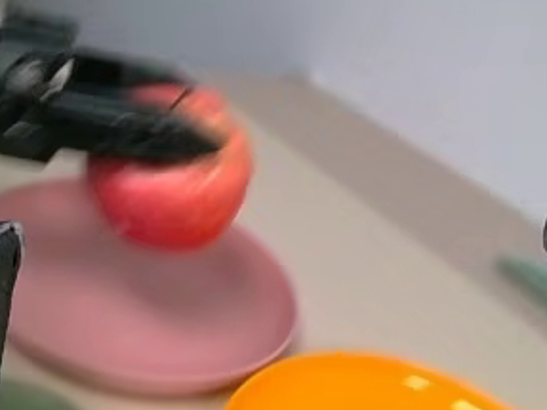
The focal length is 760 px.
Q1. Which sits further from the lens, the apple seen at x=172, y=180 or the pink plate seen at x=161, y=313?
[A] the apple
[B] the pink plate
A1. B

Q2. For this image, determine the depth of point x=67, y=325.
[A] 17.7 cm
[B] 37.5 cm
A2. B

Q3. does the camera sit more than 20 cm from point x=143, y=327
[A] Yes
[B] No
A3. A

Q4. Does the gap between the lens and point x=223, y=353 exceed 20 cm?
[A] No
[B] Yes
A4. B

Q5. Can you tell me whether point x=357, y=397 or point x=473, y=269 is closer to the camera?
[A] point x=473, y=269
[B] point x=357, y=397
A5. B

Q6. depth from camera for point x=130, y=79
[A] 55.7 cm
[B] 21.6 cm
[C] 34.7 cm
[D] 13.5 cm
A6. C

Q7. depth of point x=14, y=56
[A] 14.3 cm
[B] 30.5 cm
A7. B

